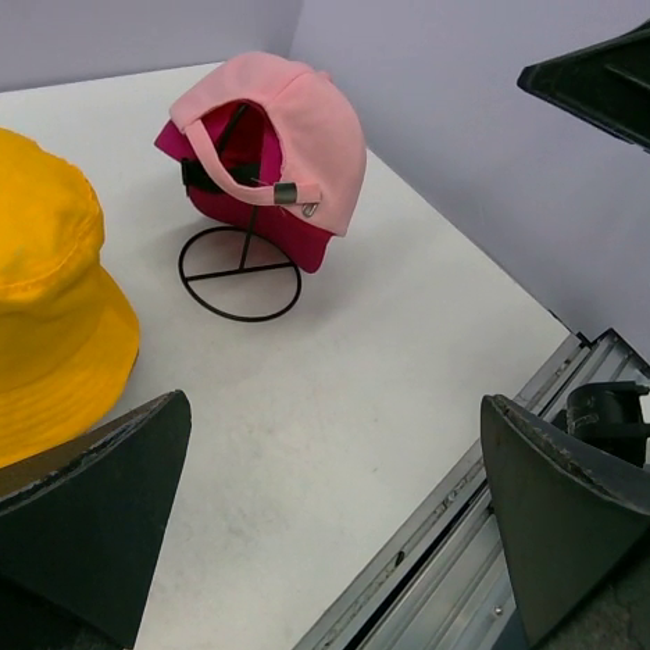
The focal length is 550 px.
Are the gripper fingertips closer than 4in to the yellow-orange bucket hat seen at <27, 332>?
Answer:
No
